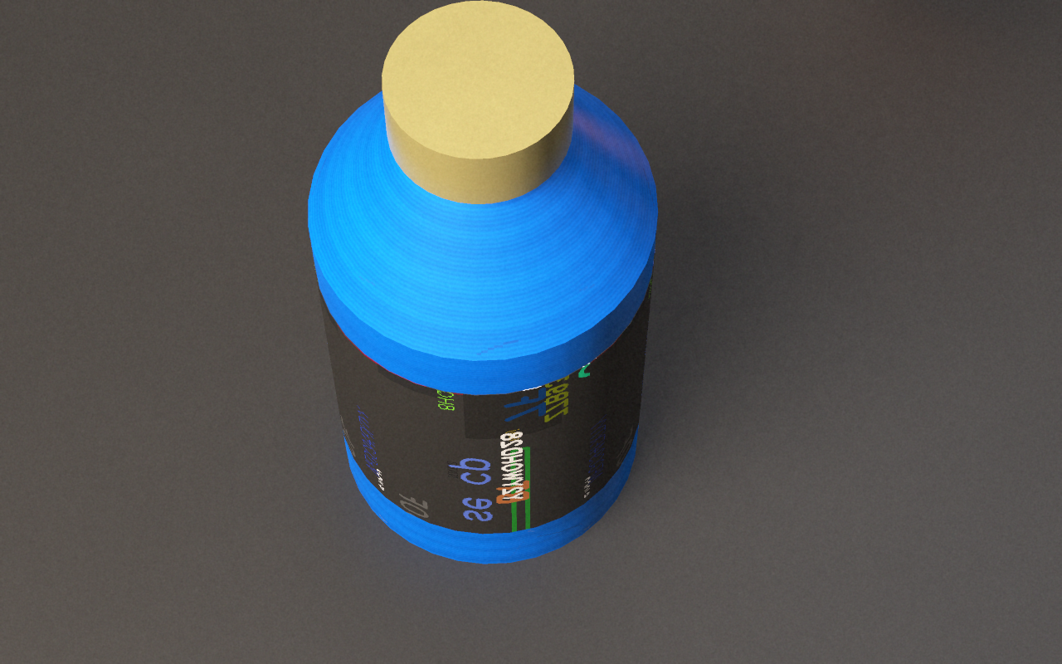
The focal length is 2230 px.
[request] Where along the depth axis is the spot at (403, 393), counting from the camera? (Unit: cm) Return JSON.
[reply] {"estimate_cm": 38.4}
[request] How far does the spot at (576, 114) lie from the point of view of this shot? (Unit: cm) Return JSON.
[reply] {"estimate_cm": 36.7}
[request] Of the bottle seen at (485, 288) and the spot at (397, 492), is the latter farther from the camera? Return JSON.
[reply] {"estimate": true}
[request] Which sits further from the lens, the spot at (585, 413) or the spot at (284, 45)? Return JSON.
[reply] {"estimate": "spot at (284, 45)"}
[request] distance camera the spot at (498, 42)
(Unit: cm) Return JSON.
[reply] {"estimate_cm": 35.1}
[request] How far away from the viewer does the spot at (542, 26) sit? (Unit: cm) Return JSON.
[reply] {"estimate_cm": 35.2}
